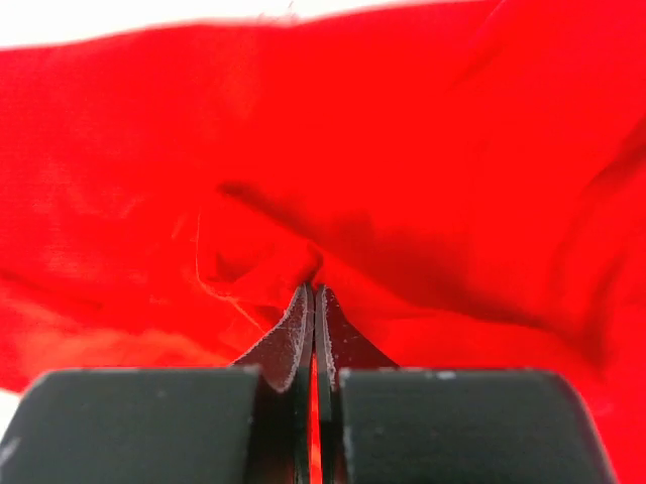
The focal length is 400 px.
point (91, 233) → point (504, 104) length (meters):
0.228
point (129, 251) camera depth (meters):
0.228
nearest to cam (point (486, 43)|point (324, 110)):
point (486, 43)
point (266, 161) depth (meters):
0.185
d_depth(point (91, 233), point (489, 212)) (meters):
0.069
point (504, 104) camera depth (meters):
0.152
